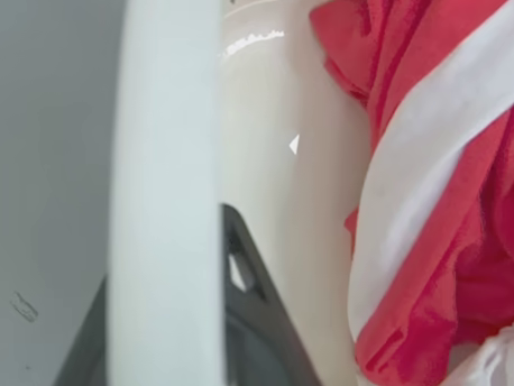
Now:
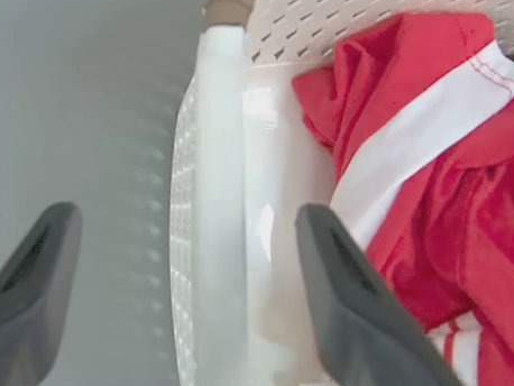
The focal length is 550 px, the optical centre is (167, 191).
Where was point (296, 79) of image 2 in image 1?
[315, 11]
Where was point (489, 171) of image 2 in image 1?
out of view
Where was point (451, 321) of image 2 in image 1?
out of view
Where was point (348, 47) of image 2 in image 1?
out of view
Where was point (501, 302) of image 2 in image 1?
out of view
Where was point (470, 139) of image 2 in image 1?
out of view
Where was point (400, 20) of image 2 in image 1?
out of view
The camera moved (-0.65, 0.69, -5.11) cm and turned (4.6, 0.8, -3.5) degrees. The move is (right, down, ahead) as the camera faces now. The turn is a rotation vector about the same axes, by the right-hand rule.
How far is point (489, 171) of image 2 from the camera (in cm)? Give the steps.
In image 1: out of view, so can't triangulate
Depth ≈ 20.8 cm
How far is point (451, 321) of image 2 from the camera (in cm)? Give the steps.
In image 1: out of view, so can't triangulate
Depth ≈ 20.9 cm
